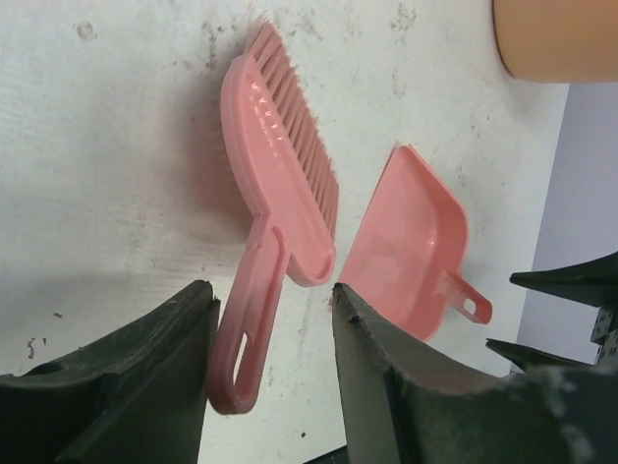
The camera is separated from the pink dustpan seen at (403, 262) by 15.1 in.
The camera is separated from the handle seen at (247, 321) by 5.1 in.
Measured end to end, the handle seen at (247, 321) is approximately 2.6 in.
